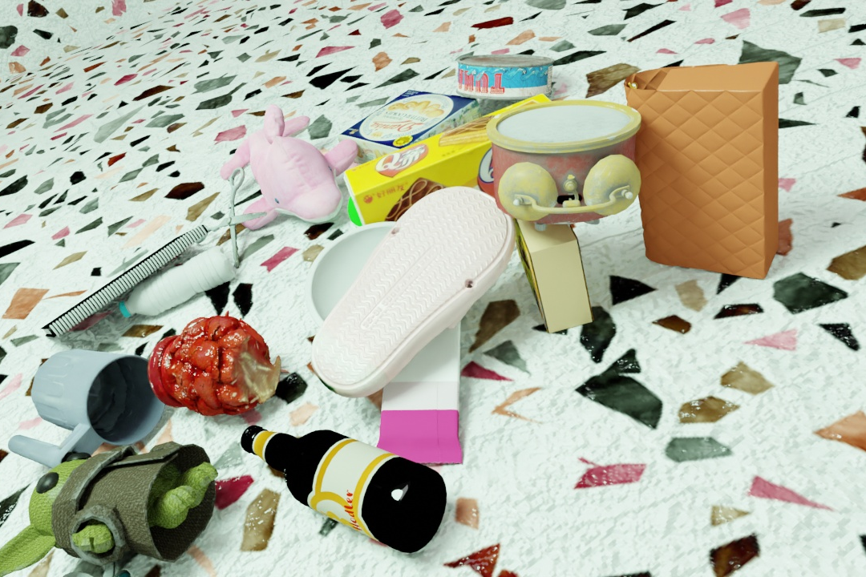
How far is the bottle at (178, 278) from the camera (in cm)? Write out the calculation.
Edges: (121, 312), (233, 258)
Real size parallel to the image plane ~ 14.7 cm
Size in pixels = sqrt((233 - 121)**2 + (312 - 258)**2) = 124 px
Focal length ~ 740 px
Depth = focal length * real size / size in pixels = 740 * 14.7 / 124 = 87.7 cm
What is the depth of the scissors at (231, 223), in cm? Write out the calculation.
Edges: (243, 168), (234, 266)
Real size parallel to the image plane ~ 12.7 cm
Size in pixels = sqrt((243 - 234)**2 + (266 - 168)**2) = 98 px
Depth = focal length * real size / size in pixels = 740 * 12.7 / 98 = 95.9 cm
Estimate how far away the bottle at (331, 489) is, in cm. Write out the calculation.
Edges: (240, 444), (442, 519)
Real size parallel to the image plane ~ 16.2 cm
Size in pixels = sqrt((442 - 240)**2 + (519 - 444)**2) = 215 px
Depth = focal length * real size / size in pixels = 740 * 16.2 / 215 = 55.8 cm
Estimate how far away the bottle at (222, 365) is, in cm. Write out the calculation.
Edges: (147, 366), (280, 365)
Real size parallel to the image plane ~ 12.4 cm
Size in pixels = sqrt((280 - 147)**2 + (366 - 365)**2) = 133 px
Depth = focal length * real size / size in pixels = 740 * 12.4 / 133 = 69.0 cm
